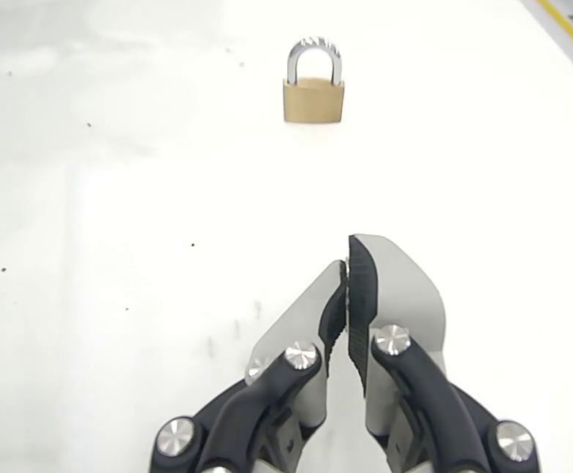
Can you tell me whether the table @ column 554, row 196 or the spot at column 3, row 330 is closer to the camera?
spot at column 3, row 330
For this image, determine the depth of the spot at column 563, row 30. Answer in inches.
67.5
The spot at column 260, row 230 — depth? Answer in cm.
22.5
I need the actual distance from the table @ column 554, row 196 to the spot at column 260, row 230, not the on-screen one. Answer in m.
0.218
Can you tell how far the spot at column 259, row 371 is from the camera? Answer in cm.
8.2
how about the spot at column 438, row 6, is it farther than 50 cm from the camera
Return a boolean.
false
